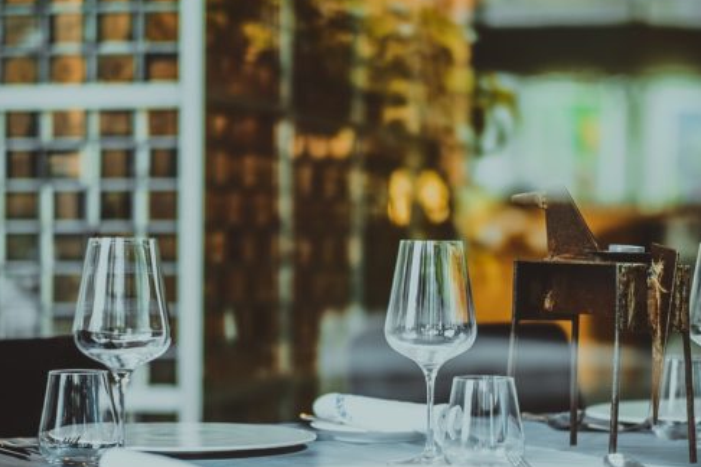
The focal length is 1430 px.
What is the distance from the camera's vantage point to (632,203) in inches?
289

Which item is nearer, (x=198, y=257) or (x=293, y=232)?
(x=198, y=257)

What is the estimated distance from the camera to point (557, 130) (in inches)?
294

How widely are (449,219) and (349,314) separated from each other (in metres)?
1.66

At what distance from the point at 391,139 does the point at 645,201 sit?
2944mm

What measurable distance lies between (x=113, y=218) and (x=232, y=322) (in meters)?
0.37

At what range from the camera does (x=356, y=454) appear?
1423mm

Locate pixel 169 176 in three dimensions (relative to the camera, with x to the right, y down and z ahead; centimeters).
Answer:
(-38, -12, 306)

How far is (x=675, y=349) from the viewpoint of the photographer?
6472 mm

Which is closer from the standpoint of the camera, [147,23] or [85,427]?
[85,427]

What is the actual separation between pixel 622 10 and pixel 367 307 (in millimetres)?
3727

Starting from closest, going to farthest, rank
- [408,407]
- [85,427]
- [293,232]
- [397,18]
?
[85,427]
[408,407]
[293,232]
[397,18]

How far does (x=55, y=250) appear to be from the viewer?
3139mm

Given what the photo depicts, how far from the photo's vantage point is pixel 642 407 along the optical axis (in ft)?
5.95

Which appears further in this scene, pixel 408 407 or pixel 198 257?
pixel 198 257

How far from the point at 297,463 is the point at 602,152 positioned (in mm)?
6266

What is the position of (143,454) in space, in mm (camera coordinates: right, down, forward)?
(-160, 172, 1111)

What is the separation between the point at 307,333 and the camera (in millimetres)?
3769

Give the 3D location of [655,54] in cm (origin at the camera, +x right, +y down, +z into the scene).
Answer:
(160, -94, 752)

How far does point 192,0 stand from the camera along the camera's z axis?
9.90 ft

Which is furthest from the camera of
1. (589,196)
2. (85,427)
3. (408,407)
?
(589,196)

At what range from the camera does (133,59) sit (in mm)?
3076
